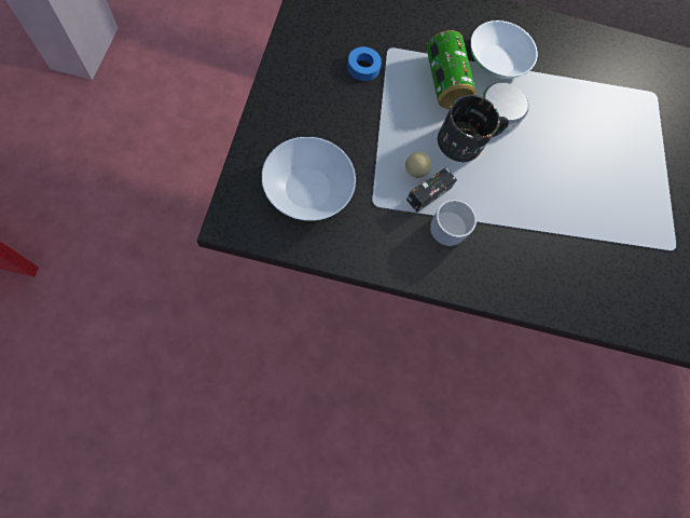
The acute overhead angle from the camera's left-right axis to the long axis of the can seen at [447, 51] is 83°.
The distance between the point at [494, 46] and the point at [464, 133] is 11 inches.
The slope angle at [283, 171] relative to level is 38°.
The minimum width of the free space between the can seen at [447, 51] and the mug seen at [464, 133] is 1 inch.
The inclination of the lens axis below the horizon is 70°.
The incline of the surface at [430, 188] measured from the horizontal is 1°.
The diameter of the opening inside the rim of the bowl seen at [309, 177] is 6 inches.
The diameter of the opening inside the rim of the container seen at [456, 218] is 2 inches.
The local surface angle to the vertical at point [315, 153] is 47°.
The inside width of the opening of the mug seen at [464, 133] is 3 inches.
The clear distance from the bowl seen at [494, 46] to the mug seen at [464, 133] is 4 inches.
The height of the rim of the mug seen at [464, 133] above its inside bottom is 3 inches.
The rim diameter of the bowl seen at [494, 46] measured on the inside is 5 inches.
